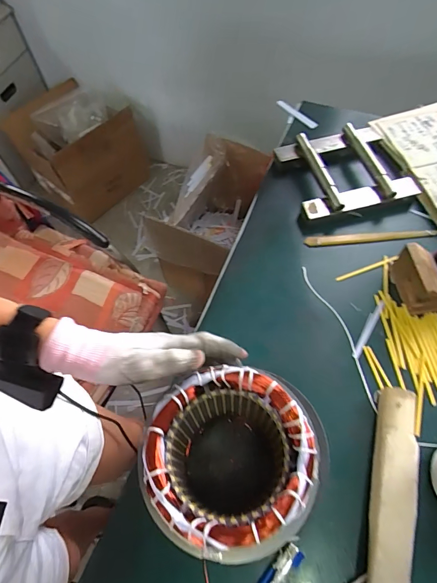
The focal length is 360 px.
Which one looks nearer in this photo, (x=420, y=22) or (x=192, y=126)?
(x=420, y=22)

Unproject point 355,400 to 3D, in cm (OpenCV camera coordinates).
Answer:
(17.7, 14.0, 46.6)

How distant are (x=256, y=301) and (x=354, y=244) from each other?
188mm

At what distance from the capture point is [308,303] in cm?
53.8

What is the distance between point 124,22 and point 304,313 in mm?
1163

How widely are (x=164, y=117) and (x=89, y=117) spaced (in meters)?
0.301

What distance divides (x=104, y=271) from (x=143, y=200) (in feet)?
2.738

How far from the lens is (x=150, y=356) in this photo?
307mm

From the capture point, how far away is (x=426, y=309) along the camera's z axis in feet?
1.661

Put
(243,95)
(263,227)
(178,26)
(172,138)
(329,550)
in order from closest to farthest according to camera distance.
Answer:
1. (329,550)
2. (263,227)
3. (178,26)
4. (243,95)
5. (172,138)

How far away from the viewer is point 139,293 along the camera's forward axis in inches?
30.50

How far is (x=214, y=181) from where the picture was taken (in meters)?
1.223

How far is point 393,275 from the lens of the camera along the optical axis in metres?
0.545

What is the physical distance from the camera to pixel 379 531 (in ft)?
1.224

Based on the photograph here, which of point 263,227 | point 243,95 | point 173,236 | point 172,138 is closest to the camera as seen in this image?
point 263,227

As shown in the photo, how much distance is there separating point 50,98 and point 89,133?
0.293 metres

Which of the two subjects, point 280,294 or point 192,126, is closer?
point 280,294

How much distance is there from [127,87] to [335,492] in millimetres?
1510

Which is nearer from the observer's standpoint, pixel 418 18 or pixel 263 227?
pixel 263 227

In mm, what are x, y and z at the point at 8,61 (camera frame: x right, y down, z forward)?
(-754, -824, 1298)

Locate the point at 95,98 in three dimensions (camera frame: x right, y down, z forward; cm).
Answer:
(-48.2, -75.6, 141.7)

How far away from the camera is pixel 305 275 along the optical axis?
1.852 feet

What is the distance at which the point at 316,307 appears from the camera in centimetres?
53.2
